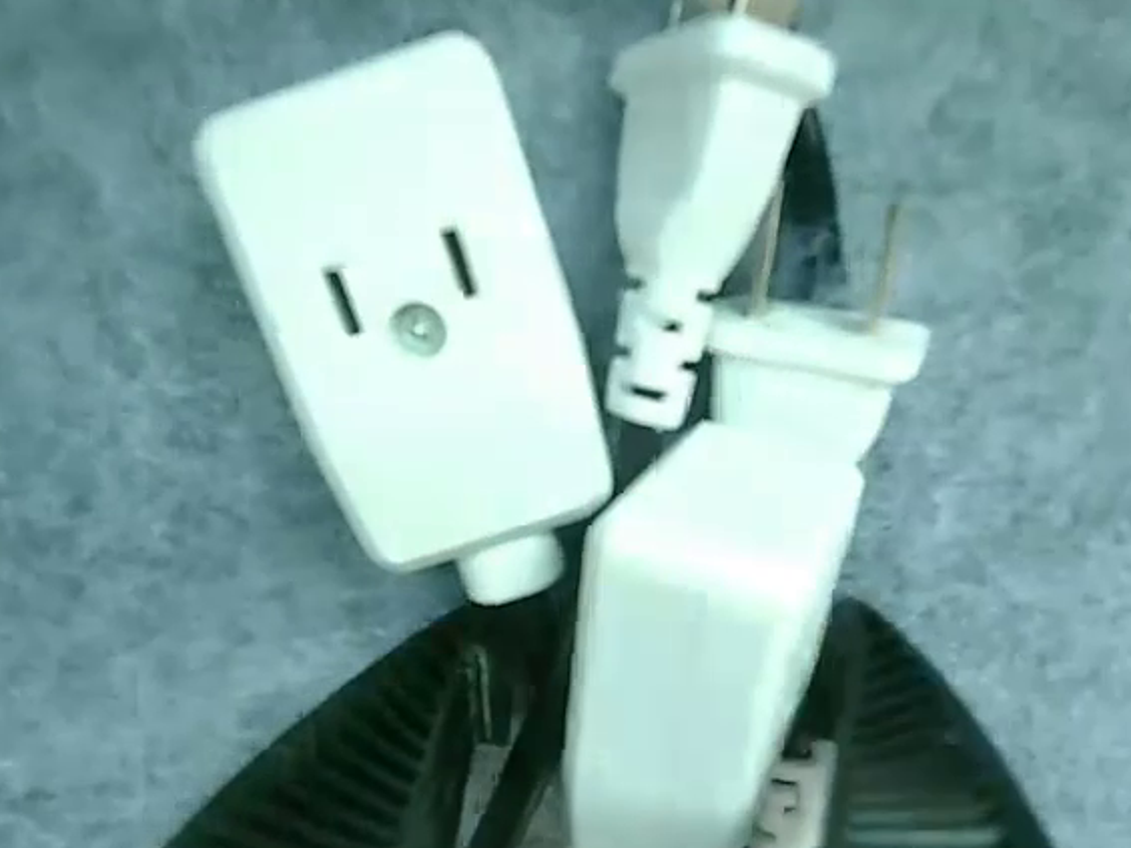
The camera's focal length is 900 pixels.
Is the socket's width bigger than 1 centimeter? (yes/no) Yes
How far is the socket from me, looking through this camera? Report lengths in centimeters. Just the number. 8.8
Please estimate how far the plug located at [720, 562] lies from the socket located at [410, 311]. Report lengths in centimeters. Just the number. 3.8
